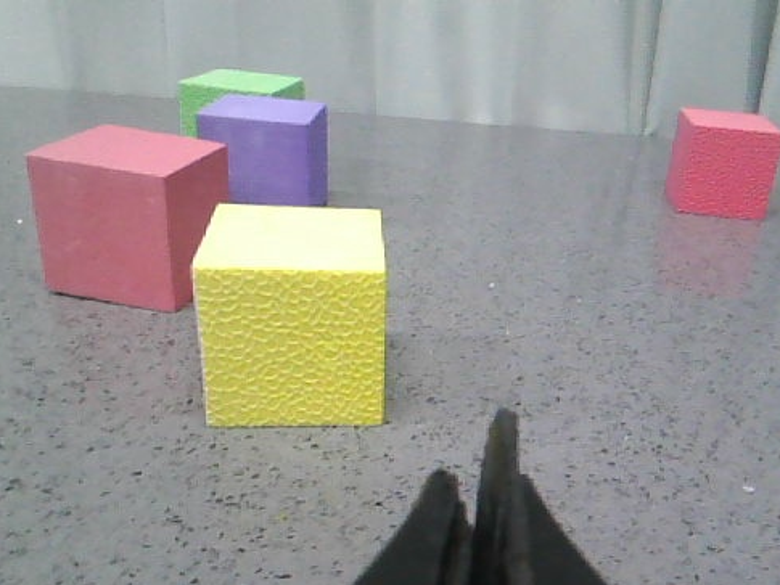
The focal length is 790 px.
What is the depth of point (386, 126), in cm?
71.0
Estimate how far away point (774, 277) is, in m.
0.45
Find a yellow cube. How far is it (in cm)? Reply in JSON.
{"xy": [287, 277], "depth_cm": 25.0}
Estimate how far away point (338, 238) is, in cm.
27.6
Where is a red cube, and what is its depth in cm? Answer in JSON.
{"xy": [126, 196], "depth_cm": 32.3}
